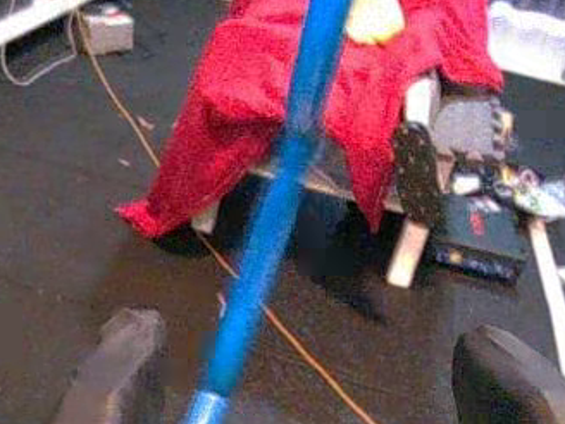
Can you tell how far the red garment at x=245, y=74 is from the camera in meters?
About 1.22 metres.
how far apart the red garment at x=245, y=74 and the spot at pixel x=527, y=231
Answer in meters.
About 0.88 metres.
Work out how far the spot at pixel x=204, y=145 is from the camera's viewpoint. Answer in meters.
About 1.25 metres.
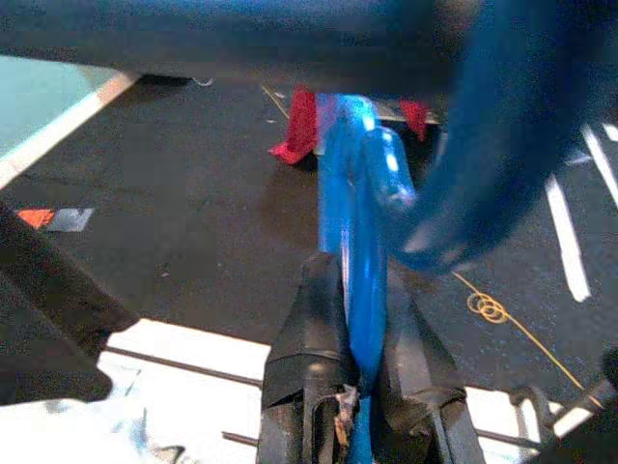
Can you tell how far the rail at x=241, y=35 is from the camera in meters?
About 0.06 metres.
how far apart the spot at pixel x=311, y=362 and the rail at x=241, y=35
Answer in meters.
About 0.05 metres.
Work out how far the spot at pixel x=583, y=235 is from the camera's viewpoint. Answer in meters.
About 1.11 metres.
